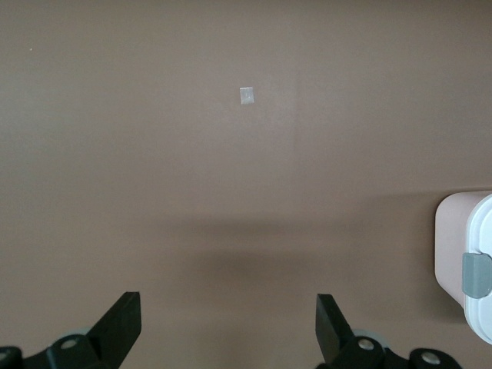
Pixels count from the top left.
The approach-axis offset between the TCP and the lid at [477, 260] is 25.3 centimeters.
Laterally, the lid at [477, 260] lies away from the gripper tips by 33.7 centimeters to the right.
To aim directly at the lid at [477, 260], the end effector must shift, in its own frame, down.
